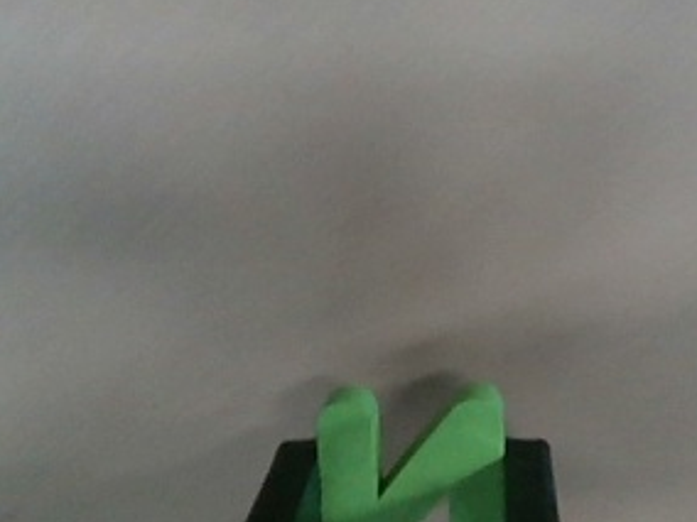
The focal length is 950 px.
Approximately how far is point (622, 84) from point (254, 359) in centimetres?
8.3

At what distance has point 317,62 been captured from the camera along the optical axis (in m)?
0.163

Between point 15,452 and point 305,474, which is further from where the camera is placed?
point 15,452

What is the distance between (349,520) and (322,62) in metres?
0.075

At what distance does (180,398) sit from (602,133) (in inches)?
3.57

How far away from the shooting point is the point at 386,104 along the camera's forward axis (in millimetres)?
164

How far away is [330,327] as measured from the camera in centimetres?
17.6

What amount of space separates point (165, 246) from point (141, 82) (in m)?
0.029

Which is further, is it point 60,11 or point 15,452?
point 15,452

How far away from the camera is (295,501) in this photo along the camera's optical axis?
146 mm

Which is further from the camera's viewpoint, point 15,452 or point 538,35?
point 15,452

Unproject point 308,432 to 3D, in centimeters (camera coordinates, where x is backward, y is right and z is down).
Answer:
(-18.3, -0.7, 3.1)

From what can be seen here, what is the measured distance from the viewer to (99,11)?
0.165m

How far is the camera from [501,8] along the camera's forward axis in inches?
6.16

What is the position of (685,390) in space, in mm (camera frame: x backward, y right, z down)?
(-172, 62, 24)

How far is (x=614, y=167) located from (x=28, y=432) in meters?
0.118

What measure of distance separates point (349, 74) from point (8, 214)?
0.066m

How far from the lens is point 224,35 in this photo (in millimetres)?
163

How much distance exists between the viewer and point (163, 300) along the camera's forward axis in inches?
7.03

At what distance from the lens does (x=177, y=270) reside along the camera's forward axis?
0.177m

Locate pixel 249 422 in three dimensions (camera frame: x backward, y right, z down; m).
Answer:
(-0.183, -0.018, 0.029)
